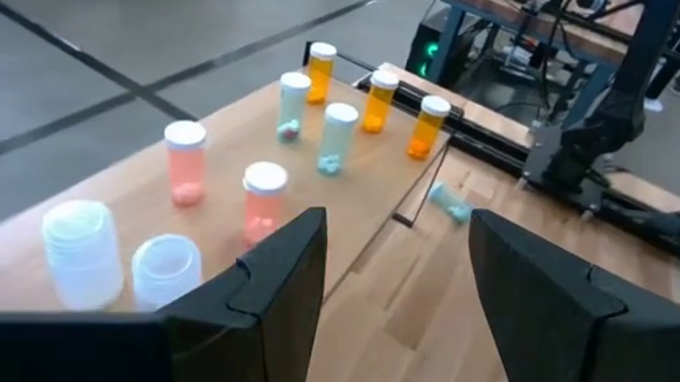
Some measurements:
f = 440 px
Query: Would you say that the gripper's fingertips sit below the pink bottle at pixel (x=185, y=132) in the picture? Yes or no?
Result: Yes.
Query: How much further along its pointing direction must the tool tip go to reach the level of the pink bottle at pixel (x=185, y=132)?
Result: About 7.1 in.
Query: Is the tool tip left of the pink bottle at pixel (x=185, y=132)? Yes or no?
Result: No.
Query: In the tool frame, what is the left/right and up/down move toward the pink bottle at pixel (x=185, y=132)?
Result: Left 5.2 in and down 1.2 in.
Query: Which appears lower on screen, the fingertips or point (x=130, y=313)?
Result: Point (x=130, y=313).
